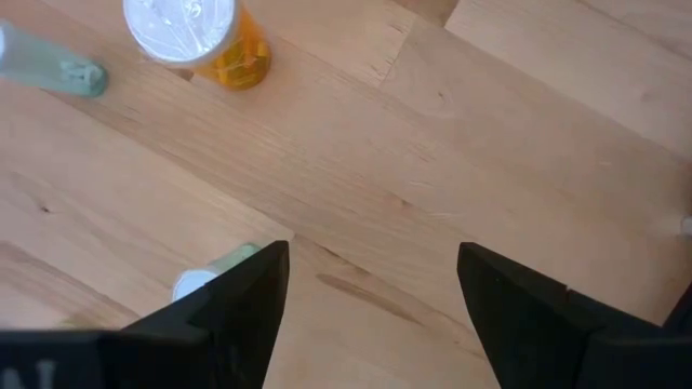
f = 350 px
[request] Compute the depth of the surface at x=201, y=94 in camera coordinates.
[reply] Its depth is about 20.5 cm.
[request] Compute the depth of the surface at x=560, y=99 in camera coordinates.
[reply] Its depth is about 19.4 cm.
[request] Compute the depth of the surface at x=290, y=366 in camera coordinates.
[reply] Its depth is about 21.3 cm.
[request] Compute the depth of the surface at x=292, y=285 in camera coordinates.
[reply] Its depth is about 21.0 cm.
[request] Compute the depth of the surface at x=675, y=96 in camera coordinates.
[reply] Its depth is about 19.0 cm.
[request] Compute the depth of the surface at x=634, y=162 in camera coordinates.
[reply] Its depth is about 19.3 cm.
